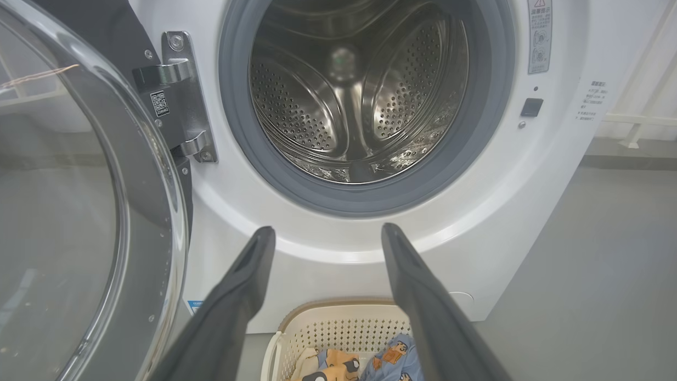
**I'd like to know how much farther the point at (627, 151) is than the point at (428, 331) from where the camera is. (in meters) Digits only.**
1.091

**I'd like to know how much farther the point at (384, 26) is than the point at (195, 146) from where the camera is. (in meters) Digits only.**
0.249

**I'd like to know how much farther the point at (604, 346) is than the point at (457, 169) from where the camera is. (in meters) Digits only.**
0.179

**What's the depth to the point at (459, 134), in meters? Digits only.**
0.352

